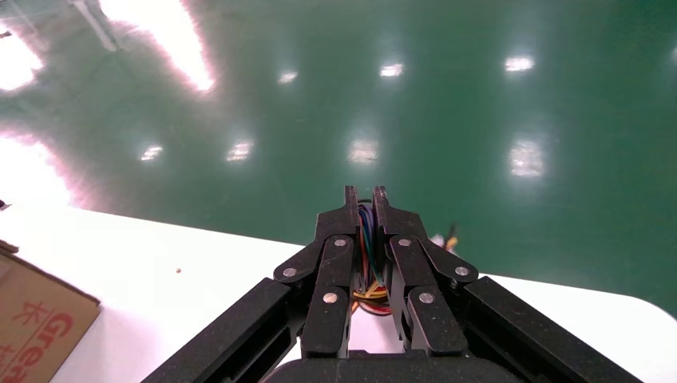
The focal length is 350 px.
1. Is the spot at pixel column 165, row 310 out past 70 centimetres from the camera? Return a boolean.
false
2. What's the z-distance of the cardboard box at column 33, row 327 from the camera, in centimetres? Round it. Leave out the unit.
44
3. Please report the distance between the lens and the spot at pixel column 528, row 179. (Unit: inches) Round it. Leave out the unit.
21
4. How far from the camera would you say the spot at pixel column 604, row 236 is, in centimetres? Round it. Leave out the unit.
46
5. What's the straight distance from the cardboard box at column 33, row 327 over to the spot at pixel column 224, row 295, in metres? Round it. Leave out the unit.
0.23
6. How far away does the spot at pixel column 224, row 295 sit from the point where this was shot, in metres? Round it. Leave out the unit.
0.50
